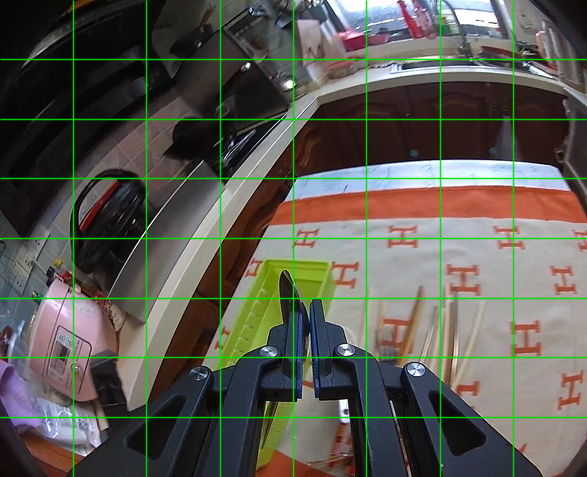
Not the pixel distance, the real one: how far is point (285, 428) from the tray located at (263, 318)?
Best guess: 0.177 meters.
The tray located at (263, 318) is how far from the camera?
Depth: 0.345 meters.
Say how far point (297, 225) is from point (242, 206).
Estimated: 0.131 meters.
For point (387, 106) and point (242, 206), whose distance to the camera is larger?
The farther one is point (387, 106).
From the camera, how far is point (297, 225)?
I'd estimate 0.451 meters.
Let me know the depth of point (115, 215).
Estimated at 0.370 meters.
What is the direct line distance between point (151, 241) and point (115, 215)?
The distance is about 0.153 meters.
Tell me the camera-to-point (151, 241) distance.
Estimated at 0.351 meters.
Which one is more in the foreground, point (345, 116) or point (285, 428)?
Point (285, 428) is nearer.
